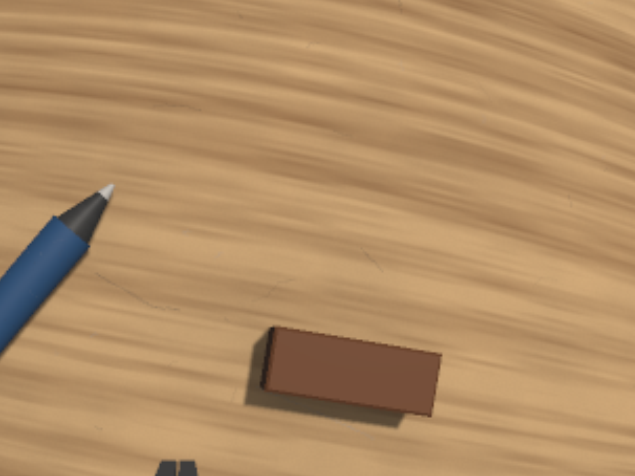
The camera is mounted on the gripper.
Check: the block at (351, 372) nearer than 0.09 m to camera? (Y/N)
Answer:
N
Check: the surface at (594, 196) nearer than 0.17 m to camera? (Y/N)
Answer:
N
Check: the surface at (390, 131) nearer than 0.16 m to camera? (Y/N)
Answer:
N
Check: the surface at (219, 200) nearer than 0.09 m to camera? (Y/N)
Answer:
N
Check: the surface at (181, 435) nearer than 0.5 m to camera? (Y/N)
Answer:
Y
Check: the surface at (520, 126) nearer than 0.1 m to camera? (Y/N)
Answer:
N
